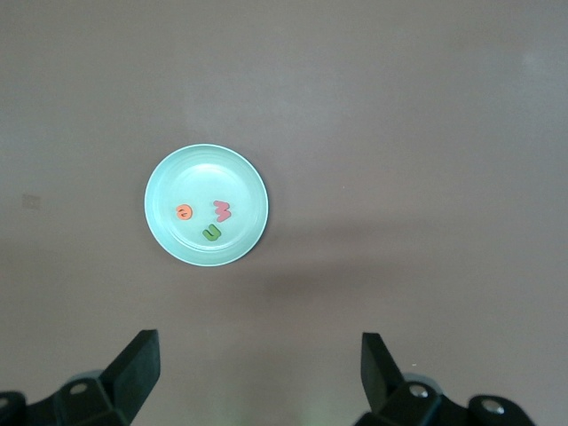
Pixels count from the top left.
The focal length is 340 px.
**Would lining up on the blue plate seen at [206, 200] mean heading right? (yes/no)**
No.

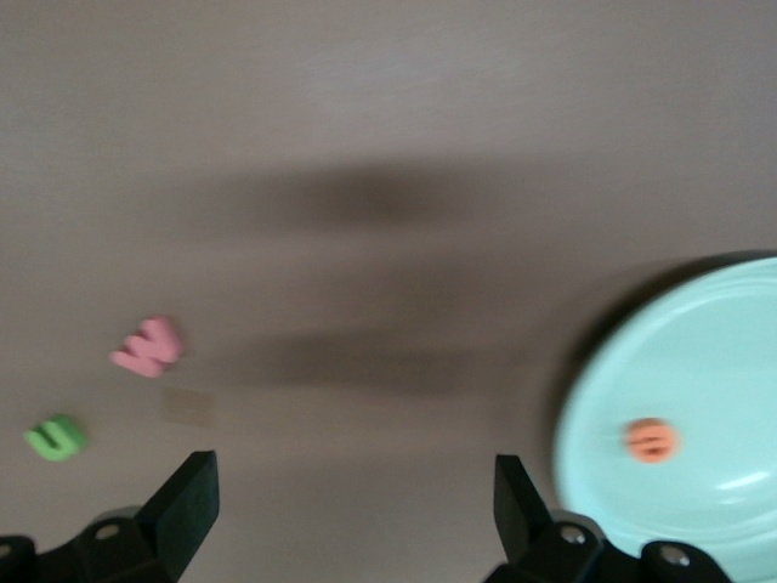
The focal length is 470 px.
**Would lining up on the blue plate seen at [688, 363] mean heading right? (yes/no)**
Yes.

